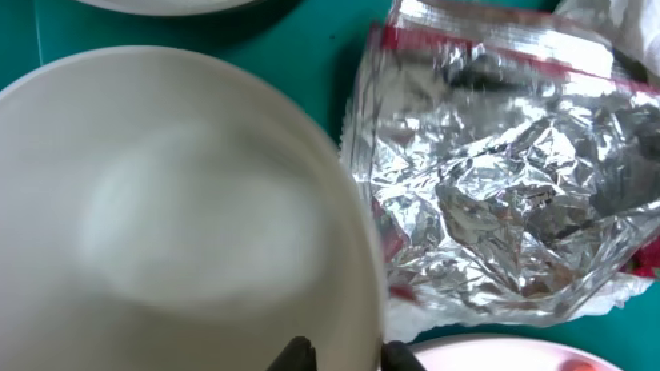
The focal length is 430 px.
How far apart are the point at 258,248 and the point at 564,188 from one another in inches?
3.87

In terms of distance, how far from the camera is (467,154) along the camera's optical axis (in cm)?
12.1

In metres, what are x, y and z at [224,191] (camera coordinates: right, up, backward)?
(-0.035, -0.002, -0.146)

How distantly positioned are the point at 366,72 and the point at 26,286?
11.9 centimetres

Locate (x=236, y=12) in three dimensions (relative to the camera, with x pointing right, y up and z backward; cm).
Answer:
(-3.1, 5.8, -14.9)

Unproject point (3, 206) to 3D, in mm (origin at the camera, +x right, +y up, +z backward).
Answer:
(-90, -6, -122)

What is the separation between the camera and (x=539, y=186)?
122 mm

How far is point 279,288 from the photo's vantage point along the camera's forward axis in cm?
14.7

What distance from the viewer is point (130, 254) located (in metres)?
0.14

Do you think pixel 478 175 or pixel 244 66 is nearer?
pixel 478 175

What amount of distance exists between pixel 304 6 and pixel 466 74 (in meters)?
0.06

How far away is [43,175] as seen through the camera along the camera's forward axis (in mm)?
126

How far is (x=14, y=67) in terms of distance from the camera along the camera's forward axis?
142 millimetres

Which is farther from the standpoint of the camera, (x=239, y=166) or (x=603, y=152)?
(x=239, y=166)

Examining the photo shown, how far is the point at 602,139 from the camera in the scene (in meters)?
0.12

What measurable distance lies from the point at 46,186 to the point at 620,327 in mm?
217

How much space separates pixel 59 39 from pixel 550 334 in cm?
21.1

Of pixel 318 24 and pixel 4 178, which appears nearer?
pixel 4 178

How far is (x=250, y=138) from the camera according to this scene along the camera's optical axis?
139mm

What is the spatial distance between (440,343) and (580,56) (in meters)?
0.10

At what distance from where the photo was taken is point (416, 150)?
125 millimetres
